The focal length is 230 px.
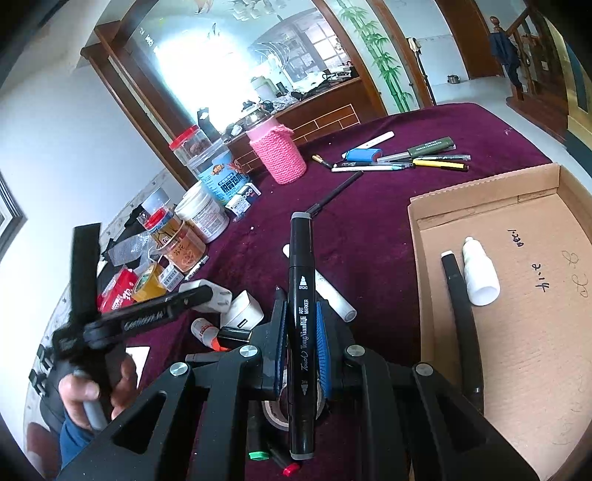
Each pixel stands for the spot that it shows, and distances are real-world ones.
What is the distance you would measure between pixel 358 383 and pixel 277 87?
53.22 inches

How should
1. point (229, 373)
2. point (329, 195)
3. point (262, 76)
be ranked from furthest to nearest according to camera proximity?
point (262, 76), point (329, 195), point (229, 373)

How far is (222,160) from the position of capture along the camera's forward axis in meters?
0.457

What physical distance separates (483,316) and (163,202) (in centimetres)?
60.3

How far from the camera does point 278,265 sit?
11.79 inches

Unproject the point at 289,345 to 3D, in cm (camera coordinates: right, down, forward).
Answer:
(-0.4, 4.8, 10.8)

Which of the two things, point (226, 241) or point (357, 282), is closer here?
point (357, 282)

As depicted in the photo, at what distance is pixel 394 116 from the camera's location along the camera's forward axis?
432mm

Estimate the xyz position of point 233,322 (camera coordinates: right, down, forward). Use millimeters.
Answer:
(-67, 75, 222)

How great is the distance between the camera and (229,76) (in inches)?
42.48

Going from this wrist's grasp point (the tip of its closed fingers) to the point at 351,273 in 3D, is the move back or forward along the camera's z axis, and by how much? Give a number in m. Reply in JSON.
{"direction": "forward", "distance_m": 0.100}

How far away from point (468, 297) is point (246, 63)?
1517 millimetres

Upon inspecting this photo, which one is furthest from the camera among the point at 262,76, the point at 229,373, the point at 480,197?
the point at 262,76

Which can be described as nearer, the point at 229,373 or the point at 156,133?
the point at 229,373

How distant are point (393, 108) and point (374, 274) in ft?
3.901

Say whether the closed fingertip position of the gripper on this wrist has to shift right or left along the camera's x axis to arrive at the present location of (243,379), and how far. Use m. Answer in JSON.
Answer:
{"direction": "left", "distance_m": 0.019}

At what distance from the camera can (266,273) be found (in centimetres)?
30.0

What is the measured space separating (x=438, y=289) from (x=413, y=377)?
0.124 m

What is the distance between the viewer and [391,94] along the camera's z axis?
922 mm

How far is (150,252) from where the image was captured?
1018mm

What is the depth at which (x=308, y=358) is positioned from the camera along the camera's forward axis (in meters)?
0.103

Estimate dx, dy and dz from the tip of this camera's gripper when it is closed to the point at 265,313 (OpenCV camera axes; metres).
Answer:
(-0.037, 0.035, 0.121)

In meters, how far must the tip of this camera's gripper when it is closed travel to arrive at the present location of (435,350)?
0.105

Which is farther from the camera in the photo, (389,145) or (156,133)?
(156,133)

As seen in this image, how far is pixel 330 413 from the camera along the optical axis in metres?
0.139

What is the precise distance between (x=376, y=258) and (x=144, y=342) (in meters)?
0.441

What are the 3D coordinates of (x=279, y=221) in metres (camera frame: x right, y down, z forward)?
(-0.031, -0.048, 0.380)
